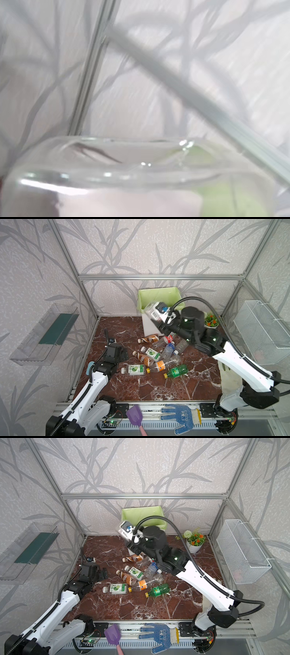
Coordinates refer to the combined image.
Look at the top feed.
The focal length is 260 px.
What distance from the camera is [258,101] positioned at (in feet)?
1.779

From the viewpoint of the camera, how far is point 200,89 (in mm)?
616

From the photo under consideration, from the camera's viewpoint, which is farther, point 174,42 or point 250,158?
point 174,42

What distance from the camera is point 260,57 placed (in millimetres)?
538

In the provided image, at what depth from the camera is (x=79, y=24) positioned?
28.51 inches

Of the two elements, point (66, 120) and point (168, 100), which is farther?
point (66, 120)

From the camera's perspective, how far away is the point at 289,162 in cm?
49.4

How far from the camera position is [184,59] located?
2.091 feet

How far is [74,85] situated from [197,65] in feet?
1.241

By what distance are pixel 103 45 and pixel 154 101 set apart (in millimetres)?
217

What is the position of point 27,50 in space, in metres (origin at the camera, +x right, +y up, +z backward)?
(-0.282, 0.125, -0.656)

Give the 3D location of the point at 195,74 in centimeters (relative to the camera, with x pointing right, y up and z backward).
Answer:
(11.1, 6.5, -62.2)

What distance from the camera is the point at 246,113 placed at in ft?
1.823

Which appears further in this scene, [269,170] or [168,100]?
[168,100]

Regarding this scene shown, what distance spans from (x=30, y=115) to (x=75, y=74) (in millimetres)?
171

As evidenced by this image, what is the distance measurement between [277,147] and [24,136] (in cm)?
65.9

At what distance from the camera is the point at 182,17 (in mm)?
637

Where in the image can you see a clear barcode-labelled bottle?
[137, 216]
